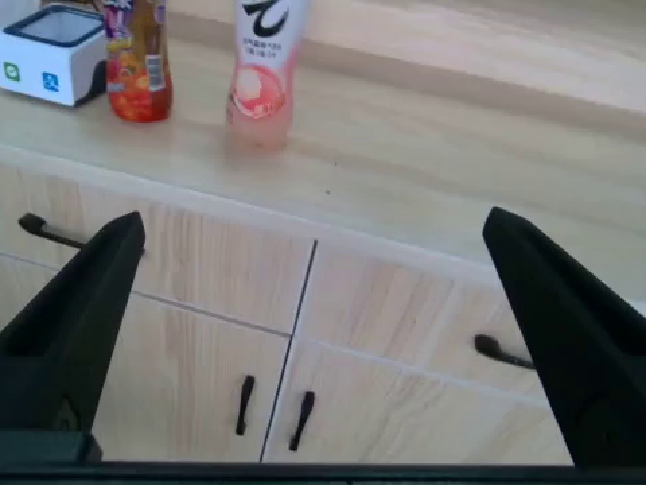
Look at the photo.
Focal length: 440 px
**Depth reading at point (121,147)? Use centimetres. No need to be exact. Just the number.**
40

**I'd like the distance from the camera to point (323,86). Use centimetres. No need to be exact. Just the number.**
56

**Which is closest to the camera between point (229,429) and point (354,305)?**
point (354,305)

